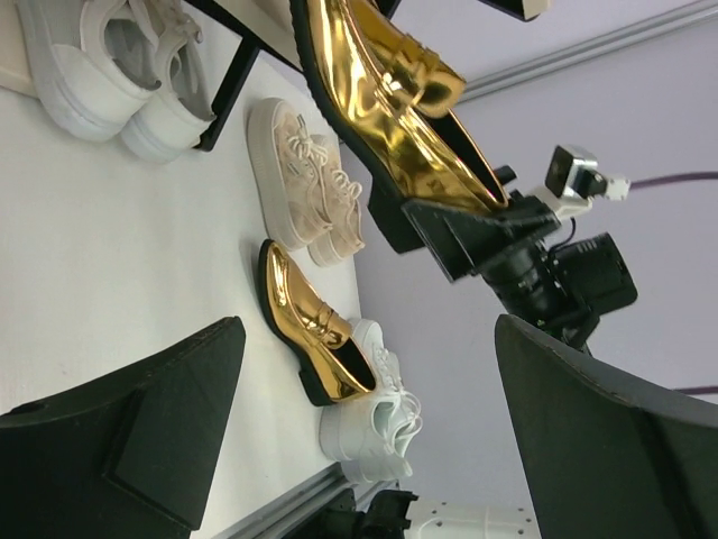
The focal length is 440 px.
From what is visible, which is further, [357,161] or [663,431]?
[357,161]

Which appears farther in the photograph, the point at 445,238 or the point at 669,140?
the point at 669,140

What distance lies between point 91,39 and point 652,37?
909 mm

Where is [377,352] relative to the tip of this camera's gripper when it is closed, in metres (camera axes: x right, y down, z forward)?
(0.022, 0.130, 0.654)

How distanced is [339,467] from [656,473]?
2.450ft

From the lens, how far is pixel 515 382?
128 millimetres

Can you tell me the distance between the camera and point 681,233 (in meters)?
0.75

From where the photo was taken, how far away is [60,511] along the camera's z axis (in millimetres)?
66

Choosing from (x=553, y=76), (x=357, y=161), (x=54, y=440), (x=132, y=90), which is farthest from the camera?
(x=357, y=161)

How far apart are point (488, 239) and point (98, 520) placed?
33.1cm

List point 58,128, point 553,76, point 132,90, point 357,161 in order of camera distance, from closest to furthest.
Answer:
1. point 132,90
2. point 58,128
3. point 553,76
4. point 357,161

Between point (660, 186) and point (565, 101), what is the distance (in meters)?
0.24

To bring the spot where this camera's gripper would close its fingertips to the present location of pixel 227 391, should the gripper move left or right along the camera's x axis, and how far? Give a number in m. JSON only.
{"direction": "left", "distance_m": 0.043}

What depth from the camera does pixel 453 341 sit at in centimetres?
90.5

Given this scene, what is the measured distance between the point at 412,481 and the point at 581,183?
756mm

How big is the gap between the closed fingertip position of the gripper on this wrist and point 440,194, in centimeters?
21.8

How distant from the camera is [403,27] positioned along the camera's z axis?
743 millimetres

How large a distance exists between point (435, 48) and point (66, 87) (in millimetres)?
644

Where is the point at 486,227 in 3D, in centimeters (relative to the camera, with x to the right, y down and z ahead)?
(10.0, -3.5, 35.9)

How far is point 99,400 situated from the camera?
7.9 centimetres

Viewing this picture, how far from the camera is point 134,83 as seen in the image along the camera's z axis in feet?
1.17

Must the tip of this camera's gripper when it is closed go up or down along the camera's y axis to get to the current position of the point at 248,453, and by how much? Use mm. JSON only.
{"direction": "down", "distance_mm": 213}

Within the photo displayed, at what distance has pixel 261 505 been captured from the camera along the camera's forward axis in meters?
0.56

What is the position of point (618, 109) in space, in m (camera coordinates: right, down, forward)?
(0.477, -0.302, 0.815)

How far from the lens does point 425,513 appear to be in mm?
578

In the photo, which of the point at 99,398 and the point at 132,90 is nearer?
the point at 99,398

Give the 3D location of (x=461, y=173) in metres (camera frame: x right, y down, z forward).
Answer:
(0.075, -0.074, 0.337)
